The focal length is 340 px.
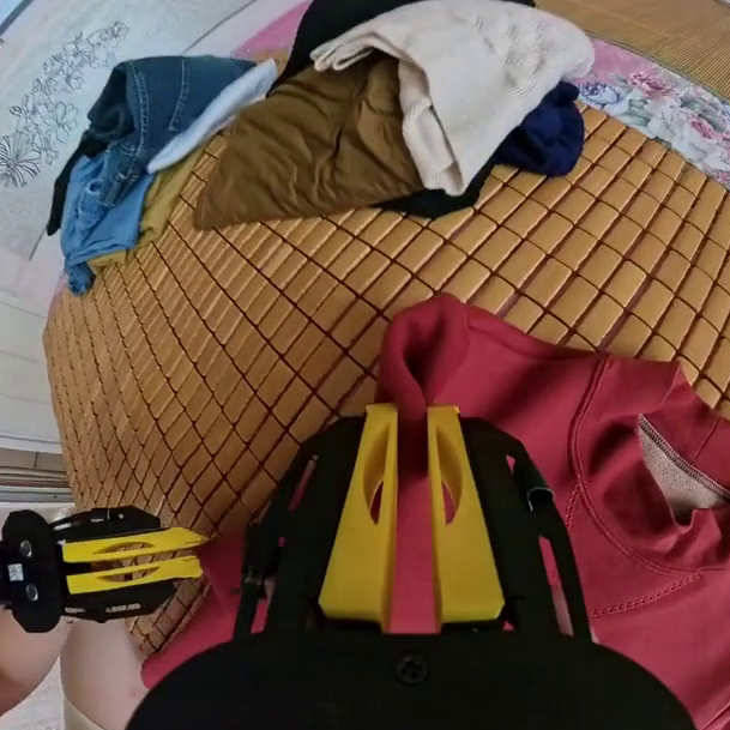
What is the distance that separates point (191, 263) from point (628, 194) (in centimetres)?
45.9

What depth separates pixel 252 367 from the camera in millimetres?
292

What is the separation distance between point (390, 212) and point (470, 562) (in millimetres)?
278

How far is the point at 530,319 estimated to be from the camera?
0.702ft

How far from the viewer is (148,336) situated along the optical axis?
383 millimetres

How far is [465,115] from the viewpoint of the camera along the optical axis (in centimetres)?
20.0

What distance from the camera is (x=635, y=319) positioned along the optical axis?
0.184 m

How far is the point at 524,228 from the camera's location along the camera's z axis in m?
0.232

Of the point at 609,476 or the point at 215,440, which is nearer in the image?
the point at 609,476

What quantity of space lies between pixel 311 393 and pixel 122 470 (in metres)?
0.292

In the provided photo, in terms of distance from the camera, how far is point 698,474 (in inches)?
5.24

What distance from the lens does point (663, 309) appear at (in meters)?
0.177

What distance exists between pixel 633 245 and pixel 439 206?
0.513 feet

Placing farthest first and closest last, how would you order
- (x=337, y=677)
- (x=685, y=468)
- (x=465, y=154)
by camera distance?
(x=465, y=154) → (x=685, y=468) → (x=337, y=677)

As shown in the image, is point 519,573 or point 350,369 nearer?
point 519,573

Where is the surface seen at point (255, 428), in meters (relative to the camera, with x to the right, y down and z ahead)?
(-0.093, 0.052, 0.275)

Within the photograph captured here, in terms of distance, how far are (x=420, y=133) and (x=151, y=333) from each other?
367 mm

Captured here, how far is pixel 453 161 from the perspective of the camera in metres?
0.215

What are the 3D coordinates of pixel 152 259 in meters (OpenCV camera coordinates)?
(-0.309, -0.156, 0.431)

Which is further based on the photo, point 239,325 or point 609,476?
point 239,325

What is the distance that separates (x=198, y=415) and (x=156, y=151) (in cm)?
38.1

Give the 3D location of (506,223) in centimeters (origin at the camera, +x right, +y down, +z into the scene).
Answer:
(10.7, -11.4, 23.9)

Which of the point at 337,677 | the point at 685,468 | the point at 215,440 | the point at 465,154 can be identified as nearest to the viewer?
the point at 337,677
